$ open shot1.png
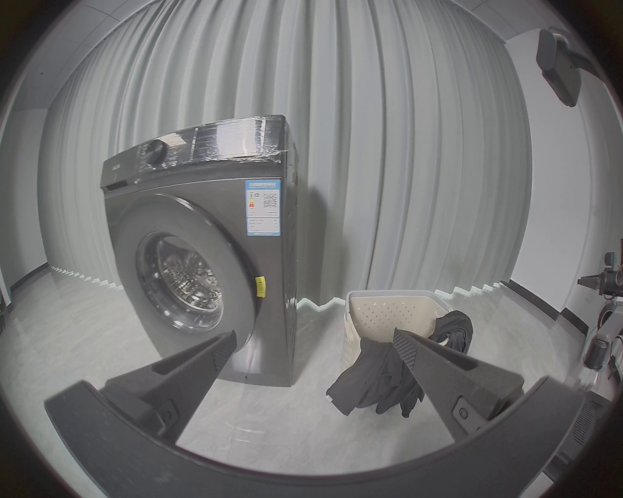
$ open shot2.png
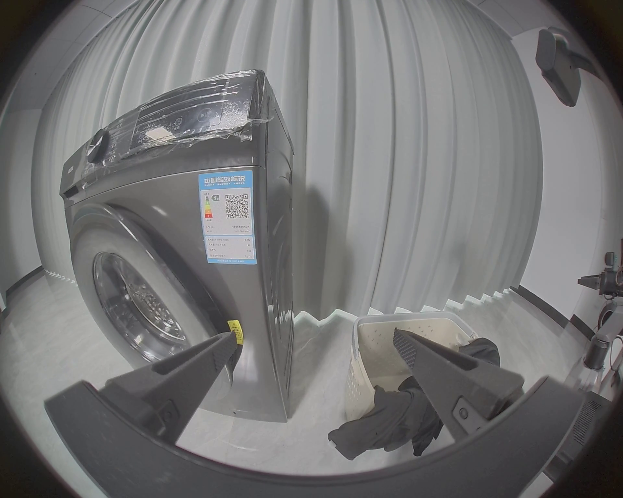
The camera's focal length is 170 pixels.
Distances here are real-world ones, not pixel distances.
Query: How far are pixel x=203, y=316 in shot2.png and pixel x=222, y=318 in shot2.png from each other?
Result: 5.1 cm
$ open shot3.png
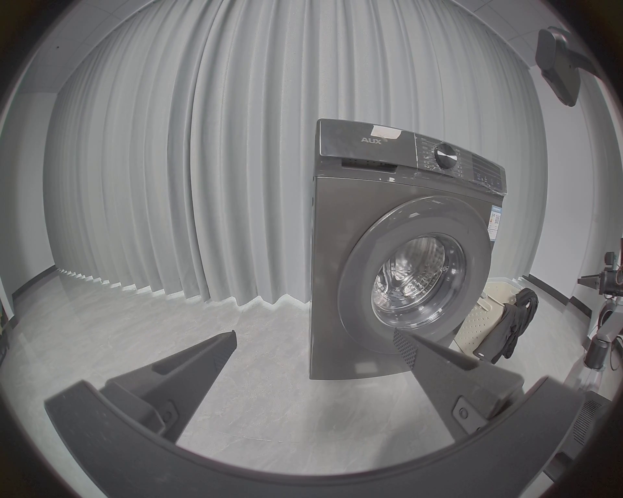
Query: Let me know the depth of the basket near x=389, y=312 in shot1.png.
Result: 62.2 cm
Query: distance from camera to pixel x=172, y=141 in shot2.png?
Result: 13.9 cm
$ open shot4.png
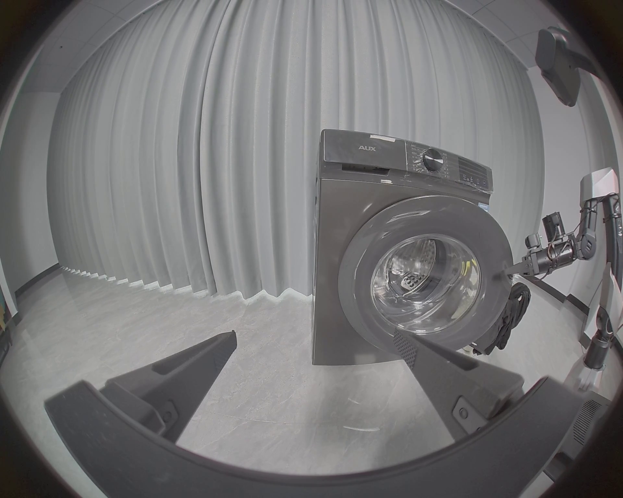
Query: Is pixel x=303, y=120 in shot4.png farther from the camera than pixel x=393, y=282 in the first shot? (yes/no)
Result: no
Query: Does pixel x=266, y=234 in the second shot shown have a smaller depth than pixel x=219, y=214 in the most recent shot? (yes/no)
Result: yes
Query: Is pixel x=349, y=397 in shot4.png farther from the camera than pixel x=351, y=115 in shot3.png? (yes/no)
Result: no
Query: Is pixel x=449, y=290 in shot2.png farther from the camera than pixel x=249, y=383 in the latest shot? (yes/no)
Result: yes
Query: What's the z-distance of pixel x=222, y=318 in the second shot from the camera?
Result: 23.1 cm
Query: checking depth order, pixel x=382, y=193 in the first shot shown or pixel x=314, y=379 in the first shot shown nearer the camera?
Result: pixel x=314, y=379 in the first shot shown
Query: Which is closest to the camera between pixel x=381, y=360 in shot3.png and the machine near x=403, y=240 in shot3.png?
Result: the machine near x=403, y=240 in shot3.png
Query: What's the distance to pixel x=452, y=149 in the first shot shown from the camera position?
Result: 76.0 cm
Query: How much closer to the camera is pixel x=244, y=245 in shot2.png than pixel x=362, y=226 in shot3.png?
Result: 16.9 cm
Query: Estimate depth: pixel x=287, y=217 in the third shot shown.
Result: 88.3 cm
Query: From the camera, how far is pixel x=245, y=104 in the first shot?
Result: 65.3 cm
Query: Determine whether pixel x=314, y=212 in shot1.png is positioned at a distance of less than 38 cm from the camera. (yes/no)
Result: no
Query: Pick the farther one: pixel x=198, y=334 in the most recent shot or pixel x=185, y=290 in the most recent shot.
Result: pixel x=185, y=290 in the most recent shot
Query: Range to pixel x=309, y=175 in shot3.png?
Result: 79.0 cm
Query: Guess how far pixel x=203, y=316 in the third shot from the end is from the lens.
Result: 18.4 cm
